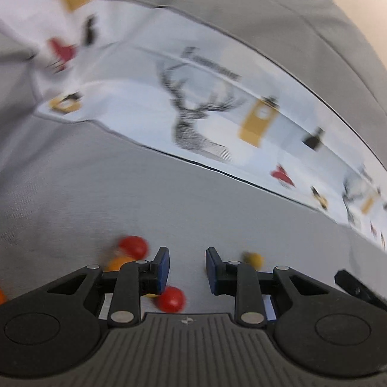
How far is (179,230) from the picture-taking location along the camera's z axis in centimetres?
29.6

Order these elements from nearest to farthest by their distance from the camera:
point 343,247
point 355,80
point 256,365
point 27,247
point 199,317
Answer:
point 256,365 → point 199,317 → point 27,247 → point 355,80 → point 343,247

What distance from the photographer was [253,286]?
80 millimetres

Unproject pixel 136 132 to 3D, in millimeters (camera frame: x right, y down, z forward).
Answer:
(-94, -101, 350)

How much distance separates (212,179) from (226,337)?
33.6 centimetres

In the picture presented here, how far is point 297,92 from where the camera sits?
0.435 metres

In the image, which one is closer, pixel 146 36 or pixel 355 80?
pixel 146 36

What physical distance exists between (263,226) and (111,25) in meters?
0.468

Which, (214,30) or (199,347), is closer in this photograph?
(199,347)

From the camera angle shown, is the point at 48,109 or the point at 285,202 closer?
the point at 48,109

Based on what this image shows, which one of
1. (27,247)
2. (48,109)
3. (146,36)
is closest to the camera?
(27,247)

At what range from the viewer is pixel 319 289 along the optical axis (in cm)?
7.3

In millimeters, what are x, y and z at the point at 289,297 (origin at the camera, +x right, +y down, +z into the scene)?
(36, 38, 70)

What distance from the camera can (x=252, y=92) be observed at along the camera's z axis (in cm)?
43.8

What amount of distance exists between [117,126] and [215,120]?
22.3cm

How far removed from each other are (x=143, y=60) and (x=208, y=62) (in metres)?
0.127

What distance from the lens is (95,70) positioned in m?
0.361

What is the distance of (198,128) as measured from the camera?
0.440m

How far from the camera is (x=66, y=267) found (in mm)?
195

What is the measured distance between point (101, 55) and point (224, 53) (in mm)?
239

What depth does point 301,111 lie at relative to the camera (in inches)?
18.33

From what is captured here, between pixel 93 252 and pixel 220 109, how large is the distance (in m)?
0.385

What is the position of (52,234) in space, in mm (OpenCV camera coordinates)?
(-154, 44, 205)
